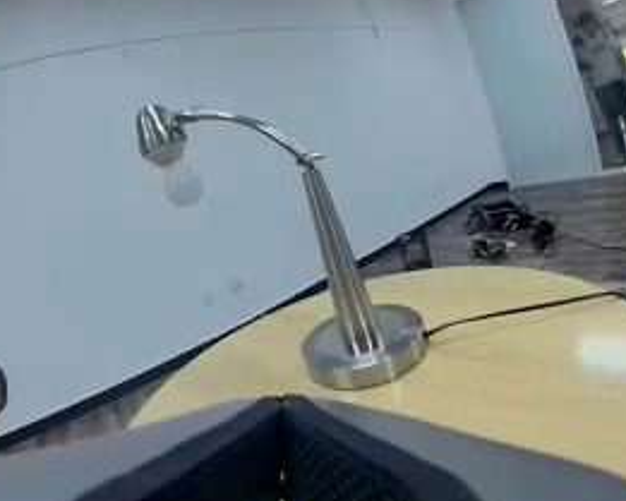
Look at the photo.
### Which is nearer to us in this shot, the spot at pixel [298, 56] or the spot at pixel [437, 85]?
spot at pixel [298, 56]

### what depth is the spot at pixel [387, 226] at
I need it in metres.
3.27

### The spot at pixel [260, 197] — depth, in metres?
2.59

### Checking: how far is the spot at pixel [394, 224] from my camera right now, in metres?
3.32

